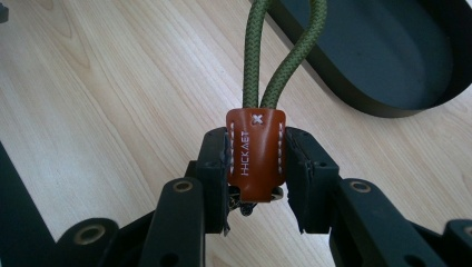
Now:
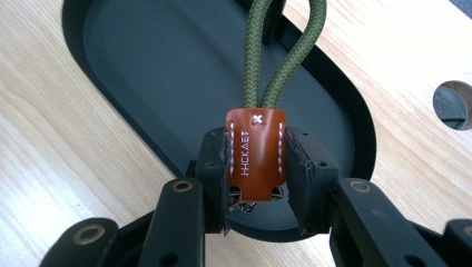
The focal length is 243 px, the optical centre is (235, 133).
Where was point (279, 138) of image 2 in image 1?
on the gripper
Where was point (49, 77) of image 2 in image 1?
out of view
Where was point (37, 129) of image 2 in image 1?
[192, 11]
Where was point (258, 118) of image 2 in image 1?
moved
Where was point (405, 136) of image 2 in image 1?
out of view
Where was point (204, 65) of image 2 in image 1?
out of view
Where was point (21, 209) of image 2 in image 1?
[176, 68]
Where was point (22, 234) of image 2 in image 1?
[176, 86]
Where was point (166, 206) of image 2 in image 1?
on the gripper
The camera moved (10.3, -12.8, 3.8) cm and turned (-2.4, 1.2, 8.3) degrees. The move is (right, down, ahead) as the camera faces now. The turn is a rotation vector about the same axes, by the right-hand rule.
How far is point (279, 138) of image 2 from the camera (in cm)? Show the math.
In image 1: it moves with the camera, so can't triangulate
Depth ≈ 8.6 cm
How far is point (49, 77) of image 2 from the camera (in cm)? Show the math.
In image 1: out of view, so can't triangulate
Depth ≈ 21.7 cm
